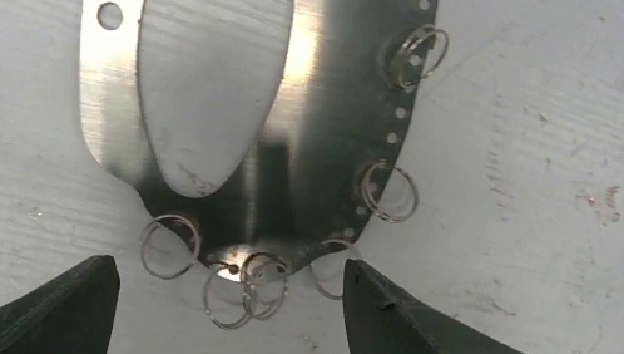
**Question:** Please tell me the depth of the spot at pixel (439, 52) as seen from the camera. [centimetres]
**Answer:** 20.4 centimetres.

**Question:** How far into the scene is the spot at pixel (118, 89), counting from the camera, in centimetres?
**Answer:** 18.5 centimetres.

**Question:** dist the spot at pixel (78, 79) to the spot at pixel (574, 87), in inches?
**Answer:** 7.1 inches.

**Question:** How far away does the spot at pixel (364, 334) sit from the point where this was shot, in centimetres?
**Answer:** 12.3 centimetres.

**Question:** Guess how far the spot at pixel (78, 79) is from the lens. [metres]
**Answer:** 0.182 metres.

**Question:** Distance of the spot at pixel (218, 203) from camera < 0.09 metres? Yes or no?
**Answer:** No.

